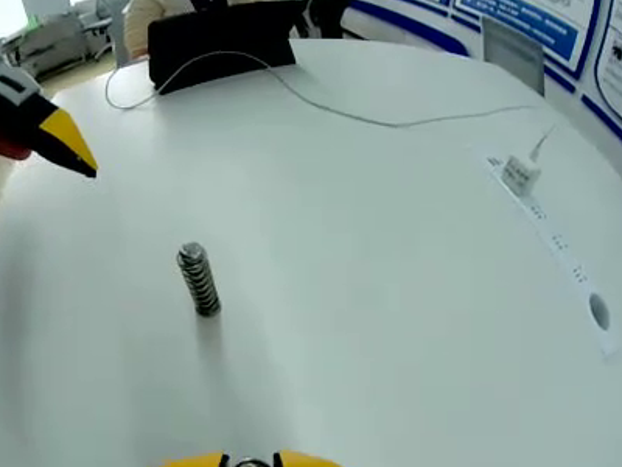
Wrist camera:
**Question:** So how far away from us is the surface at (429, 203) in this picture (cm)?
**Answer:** 28.7

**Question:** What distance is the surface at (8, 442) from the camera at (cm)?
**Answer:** 10.7

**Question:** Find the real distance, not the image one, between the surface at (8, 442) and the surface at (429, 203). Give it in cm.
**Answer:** 38.3

